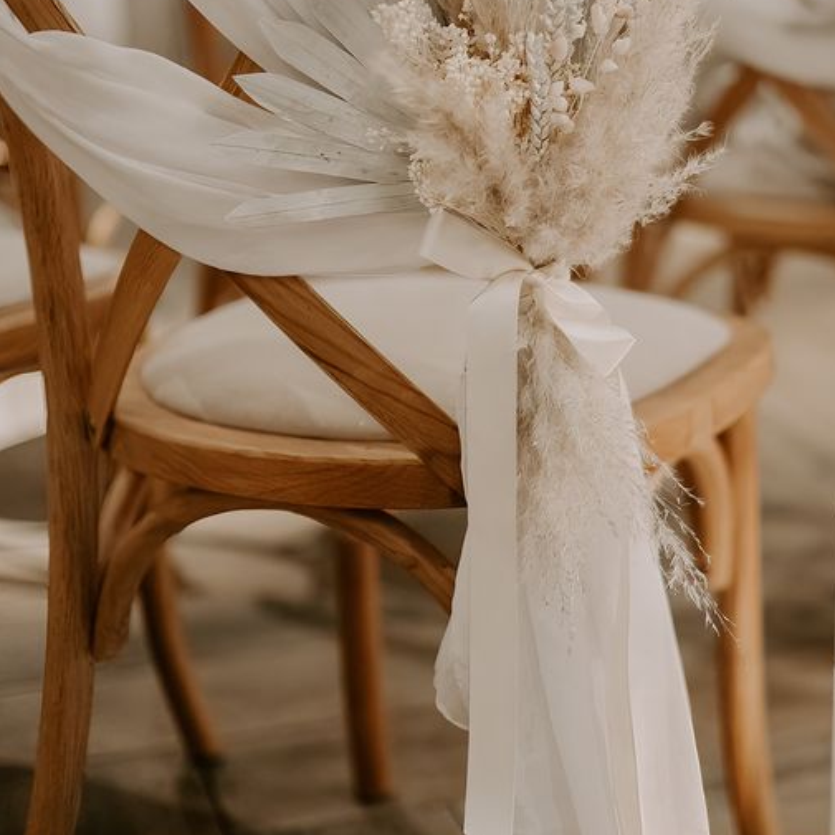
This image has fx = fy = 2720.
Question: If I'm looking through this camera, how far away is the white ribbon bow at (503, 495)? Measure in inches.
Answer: 62.8 in

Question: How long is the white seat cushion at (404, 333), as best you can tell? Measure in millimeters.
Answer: 387 mm

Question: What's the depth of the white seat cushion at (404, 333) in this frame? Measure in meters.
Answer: 1.795 m

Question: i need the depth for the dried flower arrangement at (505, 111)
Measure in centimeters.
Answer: 152.1 cm

